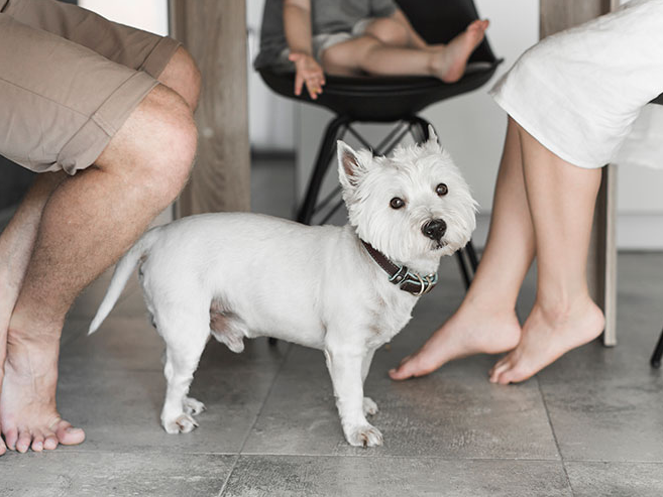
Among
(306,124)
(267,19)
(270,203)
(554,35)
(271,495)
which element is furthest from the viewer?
(270,203)

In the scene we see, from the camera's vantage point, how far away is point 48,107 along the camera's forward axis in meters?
1.18

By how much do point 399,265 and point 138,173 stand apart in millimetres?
414

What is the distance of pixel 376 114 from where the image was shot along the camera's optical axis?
2025 mm

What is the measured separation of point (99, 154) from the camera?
121 cm

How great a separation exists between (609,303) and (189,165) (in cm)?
105

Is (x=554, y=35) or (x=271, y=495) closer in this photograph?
(x=271, y=495)

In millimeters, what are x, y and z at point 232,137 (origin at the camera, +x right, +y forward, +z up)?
(-239, 2199, 268)

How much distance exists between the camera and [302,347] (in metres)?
1.95

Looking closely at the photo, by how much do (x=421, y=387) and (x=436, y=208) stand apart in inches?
18.6

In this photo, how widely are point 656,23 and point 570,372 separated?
0.70m

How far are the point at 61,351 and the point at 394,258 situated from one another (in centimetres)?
87

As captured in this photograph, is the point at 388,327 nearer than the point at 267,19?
Yes

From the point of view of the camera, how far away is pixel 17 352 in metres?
1.39

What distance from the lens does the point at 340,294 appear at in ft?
4.57

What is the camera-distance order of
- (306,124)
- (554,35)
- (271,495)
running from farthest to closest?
(306,124) > (554,35) > (271,495)

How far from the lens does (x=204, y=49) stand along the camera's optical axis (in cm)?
216

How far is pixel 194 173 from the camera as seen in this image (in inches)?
86.9

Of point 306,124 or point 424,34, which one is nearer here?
point 424,34

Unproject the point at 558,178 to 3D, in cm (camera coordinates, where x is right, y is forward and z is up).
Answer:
(38, 153, 12)

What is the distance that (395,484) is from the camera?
4.12ft

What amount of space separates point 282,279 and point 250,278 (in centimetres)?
5

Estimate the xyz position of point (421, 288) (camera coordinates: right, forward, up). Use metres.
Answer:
(0.14, 1.42, -0.06)
